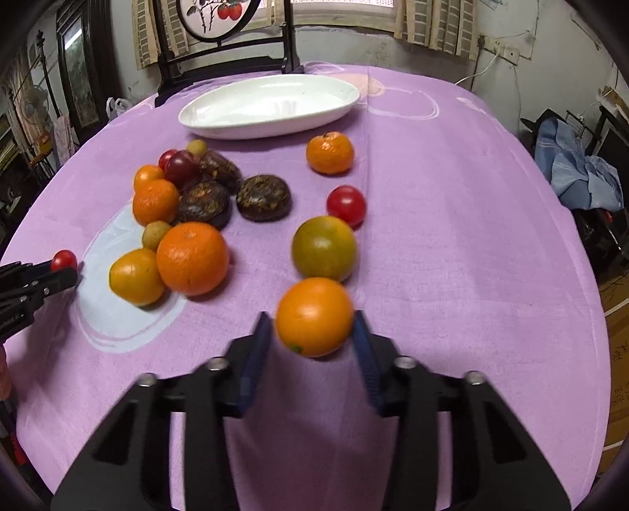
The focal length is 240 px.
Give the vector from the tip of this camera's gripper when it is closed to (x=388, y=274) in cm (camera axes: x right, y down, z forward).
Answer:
(4.6, -2.6, 1.2)

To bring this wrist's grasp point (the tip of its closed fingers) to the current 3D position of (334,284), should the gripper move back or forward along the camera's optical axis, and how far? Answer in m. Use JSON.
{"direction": "back", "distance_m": 0.019}

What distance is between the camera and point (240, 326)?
128 mm

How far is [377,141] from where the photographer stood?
0.757ft

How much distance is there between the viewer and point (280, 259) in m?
0.153

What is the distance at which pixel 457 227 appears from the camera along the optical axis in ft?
0.517

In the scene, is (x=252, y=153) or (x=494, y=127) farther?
(x=494, y=127)

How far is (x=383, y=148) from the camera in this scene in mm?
222

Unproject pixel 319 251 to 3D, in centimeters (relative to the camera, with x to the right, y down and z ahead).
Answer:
(0.4, -0.3, 12.2)

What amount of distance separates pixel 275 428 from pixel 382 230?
0.138 m

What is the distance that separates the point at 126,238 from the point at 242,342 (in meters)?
0.170

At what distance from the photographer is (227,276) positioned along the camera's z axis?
5.79 inches

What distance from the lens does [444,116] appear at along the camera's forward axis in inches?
10.94

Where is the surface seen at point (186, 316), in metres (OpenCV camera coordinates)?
(-0.077, 0.037, 0.132)

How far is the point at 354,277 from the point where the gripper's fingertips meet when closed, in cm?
3.7

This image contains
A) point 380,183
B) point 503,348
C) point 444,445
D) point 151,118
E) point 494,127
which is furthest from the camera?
point 151,118

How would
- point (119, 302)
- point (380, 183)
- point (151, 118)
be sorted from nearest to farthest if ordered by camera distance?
point (119, 302)
point (380, 183)
point (151, 118)

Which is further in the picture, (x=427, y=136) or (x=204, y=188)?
(x=427, y=136)

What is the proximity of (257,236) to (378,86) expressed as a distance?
376mm

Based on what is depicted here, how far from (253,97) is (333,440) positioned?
1.476ft

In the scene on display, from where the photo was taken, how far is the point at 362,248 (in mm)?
155

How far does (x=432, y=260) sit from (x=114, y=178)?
0.372 m

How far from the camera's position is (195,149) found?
21.6 centimetres

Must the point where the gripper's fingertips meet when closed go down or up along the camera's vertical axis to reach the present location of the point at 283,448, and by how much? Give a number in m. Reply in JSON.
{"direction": "down", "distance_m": 0.055}

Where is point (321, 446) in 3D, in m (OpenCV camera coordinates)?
(0.005, 0.089, 0.088)

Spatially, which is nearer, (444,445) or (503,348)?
(444,445)

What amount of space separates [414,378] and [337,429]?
0.179 ft
